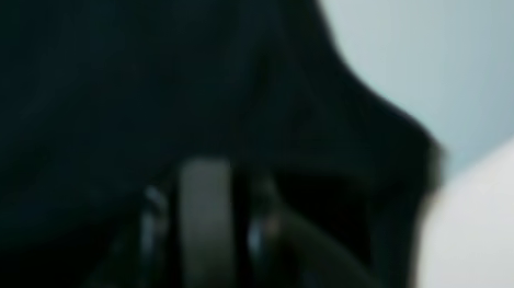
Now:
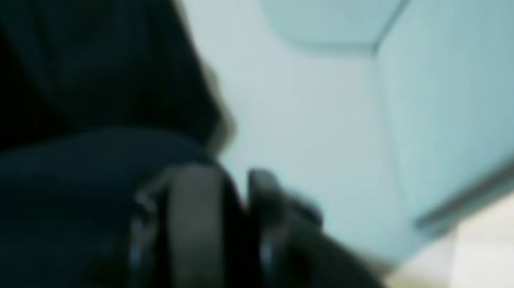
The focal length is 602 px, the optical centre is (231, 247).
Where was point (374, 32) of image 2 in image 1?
out of view
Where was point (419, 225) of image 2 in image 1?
out of view
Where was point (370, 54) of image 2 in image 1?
out of view
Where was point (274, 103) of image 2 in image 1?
out of view
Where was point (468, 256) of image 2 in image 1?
out of view
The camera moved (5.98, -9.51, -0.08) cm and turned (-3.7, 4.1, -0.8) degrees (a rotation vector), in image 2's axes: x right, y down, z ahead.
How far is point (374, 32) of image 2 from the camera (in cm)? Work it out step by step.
Same point in image 1: out of view, so can't triangulate
Estimated depth ≈ 31.5 cm
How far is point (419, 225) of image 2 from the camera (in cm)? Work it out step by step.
Same point in image 1: out of view, so can't triangulate
Estimated depth ≈ 29.2 cm
